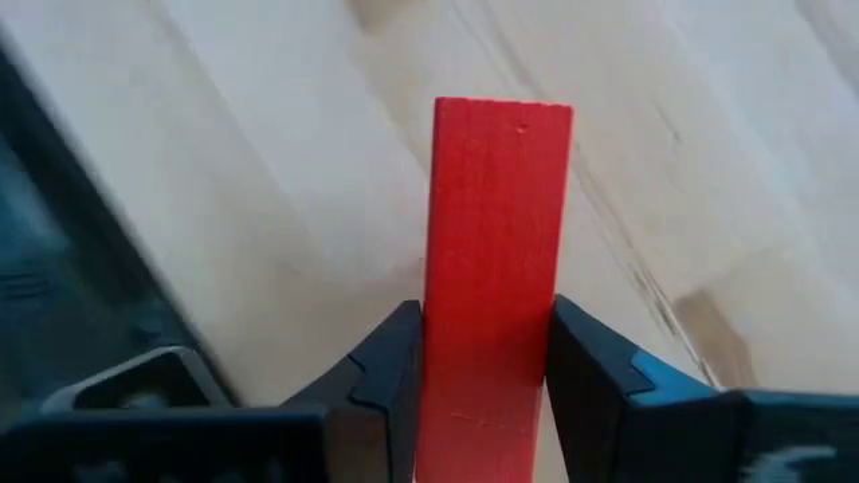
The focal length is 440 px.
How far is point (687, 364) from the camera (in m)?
0.140
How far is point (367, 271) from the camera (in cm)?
14.3
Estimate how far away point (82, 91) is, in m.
0.144
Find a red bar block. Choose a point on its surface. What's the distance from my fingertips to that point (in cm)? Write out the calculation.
Where the fingertips would meet: pixel (480, 316), depth ≈ 10.9 cm
Red bar block: pixel (497, 255), depth ≈ 9.3 cm
Ahead = object depth − fingertip depth = 9.3 − 10.9 = -1.6 cm
Right of the fingertips ≈ 0.2 cm
Down from the fingertips ≈ -1.6 cm
Distance = √(ahead² + right² + down²) = √((-1.6)² + 0.2² + (-1.6)²) = 2.3 cm
